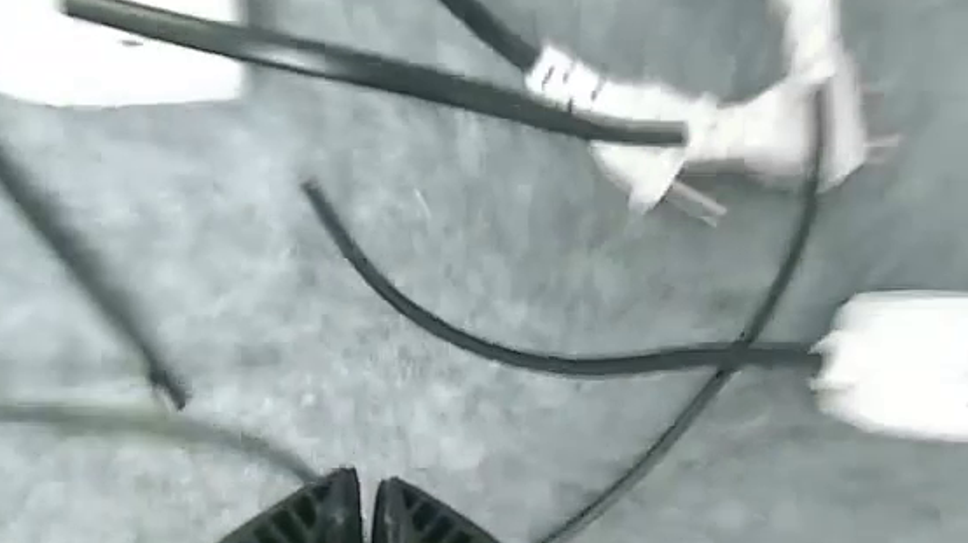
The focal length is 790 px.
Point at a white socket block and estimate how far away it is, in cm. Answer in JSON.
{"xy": [898, 364], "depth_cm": 17.0}
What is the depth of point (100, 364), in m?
0.196
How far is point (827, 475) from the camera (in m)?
0.200
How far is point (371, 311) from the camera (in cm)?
19.2
